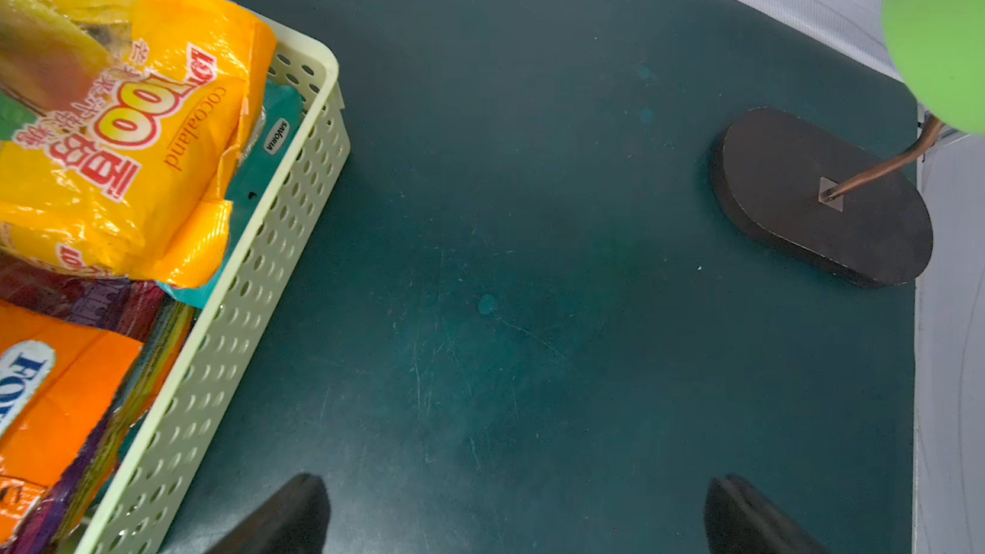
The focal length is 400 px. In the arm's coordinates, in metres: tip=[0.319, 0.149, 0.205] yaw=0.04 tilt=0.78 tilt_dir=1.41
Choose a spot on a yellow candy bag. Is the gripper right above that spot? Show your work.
Yellow candy bag: pixel (97, 70)
Spot straight below the gripper: (457, 436)
Error right in the image ≈ -0.175 m
Error up in the image ≈ 0.152 m
Image right, in the arm's axes = (cos(yaw), sin(yaw)) = (cos(0.04), sin(0.04)) = (0.999, 0.040)
Image up, in the arm's axes = (-sin(yaw), cos(yaw)) = (-0.040, 0.999)
Move = error right · image right + error up · image up = -0.175 · (0.999, 0.040) + 0.152 · (-0.040, 0.999) = (-0.181, 0.145) m
Goal = tip + move = (0.319, 0.149) + (-0.181, 0.145) = (0.138, 0.294) m
Length of the move = √((-0.181)² + 0.145²) = 0.232 m
Lined up (within 0.02 m)? 0.232 ≥ 0.02, so no
